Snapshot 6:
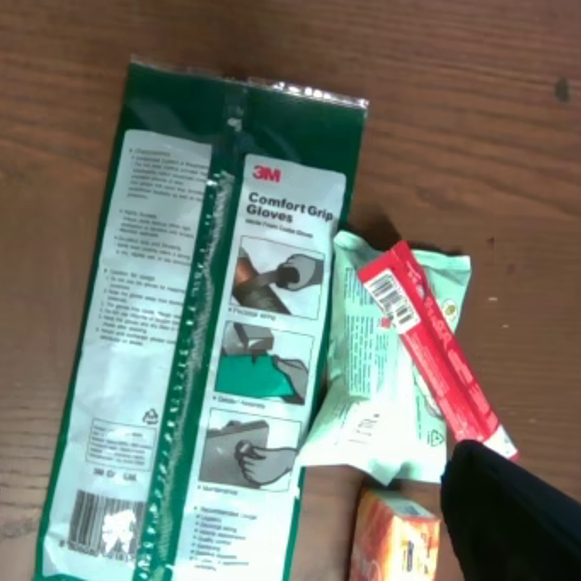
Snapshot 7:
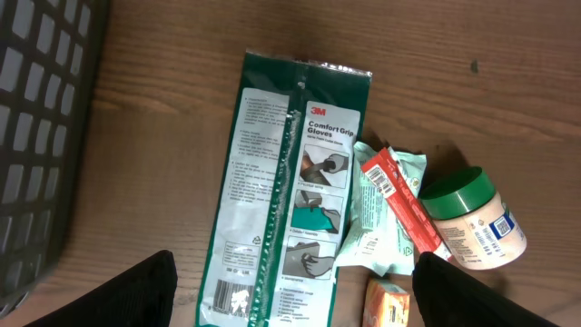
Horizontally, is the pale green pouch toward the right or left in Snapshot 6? right
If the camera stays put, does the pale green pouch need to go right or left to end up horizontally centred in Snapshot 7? left
